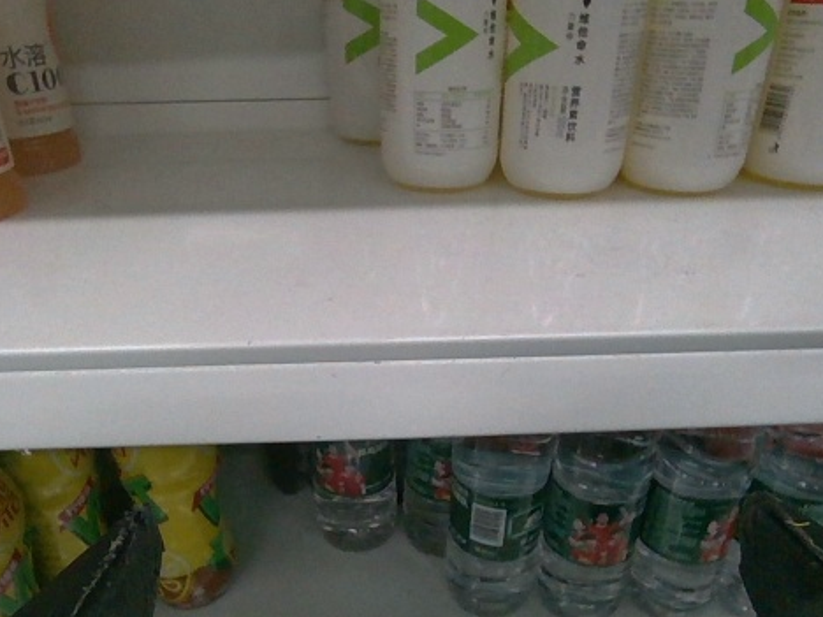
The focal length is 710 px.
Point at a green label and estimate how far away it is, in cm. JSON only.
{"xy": [496, 529], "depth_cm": 45.4}
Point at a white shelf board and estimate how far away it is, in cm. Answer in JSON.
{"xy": [196, 285], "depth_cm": 28.8}
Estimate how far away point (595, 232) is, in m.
0.33
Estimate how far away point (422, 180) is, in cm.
37.6
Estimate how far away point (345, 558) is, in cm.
55.4
